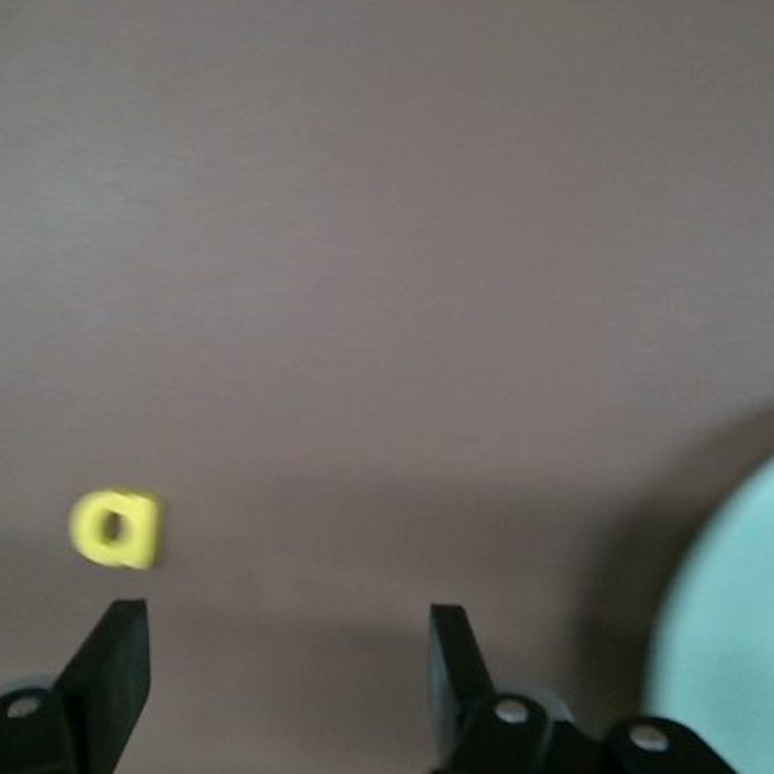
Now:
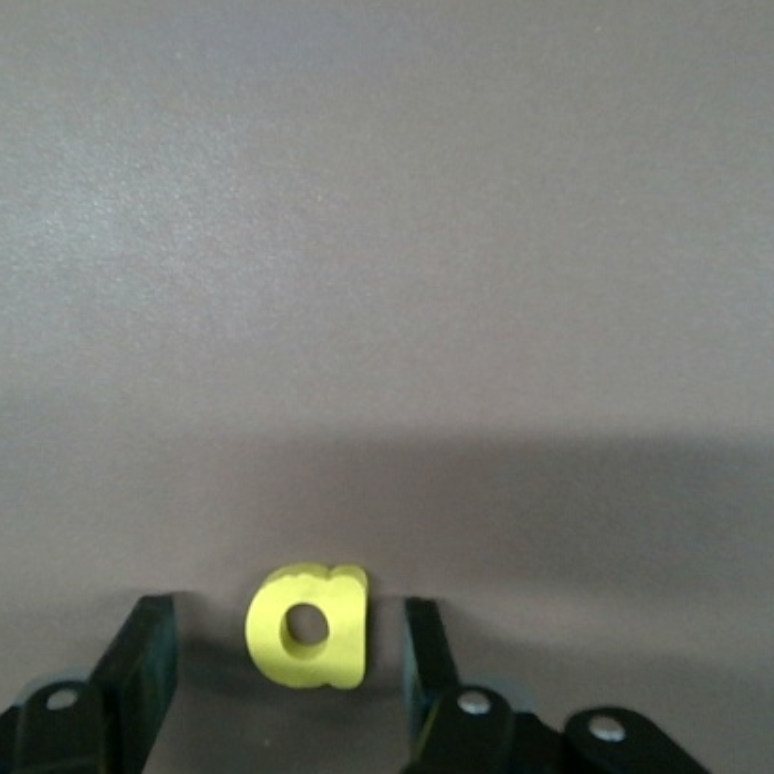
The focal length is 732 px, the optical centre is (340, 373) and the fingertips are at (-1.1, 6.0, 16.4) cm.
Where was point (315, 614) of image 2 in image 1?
[121, 521]
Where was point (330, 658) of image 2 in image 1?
[130, 549]
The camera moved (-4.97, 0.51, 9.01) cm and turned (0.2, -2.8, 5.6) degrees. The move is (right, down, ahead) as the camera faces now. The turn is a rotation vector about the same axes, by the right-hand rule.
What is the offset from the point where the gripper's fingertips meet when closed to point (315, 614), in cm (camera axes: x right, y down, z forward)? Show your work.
In image 1: (121, 521)
Lens distortion: small
Corrected for the turn = (121, 521) rotated by (-0.2, 2.8, -5.6) degrees = (175, 540)
Shift in x = 175 - 315 = -140 px
Pixels from centre = 175 - 340 = -165 px
Depth = (focal length · move right - pixels from centre · move ahead) / shift = (732 · (-4.97) - (-165) · 9.01) / (-140) = (-3638.04 - (-1486.65)) / (-140) = -2151.39 / (-140) = 15.4 cm
Right of the camera = (x - centre x) · depth / focal length = (315 - 340) · 15.4 / 732 = -0.5 cm
Down from the camera = (y - centre y) · depth / focal length = (614 - 373) · 15.4 / 732 = 5.1 cm
From the fingertips = (right, down, depth) - fingertips = (-0.5, 5.1, 15.4) - (-1.1, 6.0, 16.4) = (0.6, -0.9, -1.0) cm
Would the fingertips close on that exact spot? yes
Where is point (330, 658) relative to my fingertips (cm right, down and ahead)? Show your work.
In image 1: (130, 549)
Lens distortion: small
Corrected for the turn = (130, 549) rotated by (-0.2, 2.8, -5.6) degrees = (186, 567)
Shift in x = 186 - 330 = -144 px
Pixels from centre = 186 - 340 = -154 px
Depth = (focal length · move right - pixels from centre · move ahead) / shift = (732 · (-4.97) - (-154) · 9.01) / (-144) = (-3638.04 - (-1387.54)) / (-144) = -2250.5 / (-144) = 15.6 cm
Right of the camera = (x - centre x) · depth / focal length = (330 - 340) · 15.6 / 732 = -0.2 cm
Down from the camera = (y - centre y) · depth / focal length = (658 - 373) · 15.6 / 732 = 6.1 cm
From the fingertips = (right, down, depth) - fingertips = (-0.2, 6.1, 15.6) - (-1.1, 6.0, 16.4) = (0.9, 0.1, -0.8) cm
Would the fingertips close on that exact spot? yes
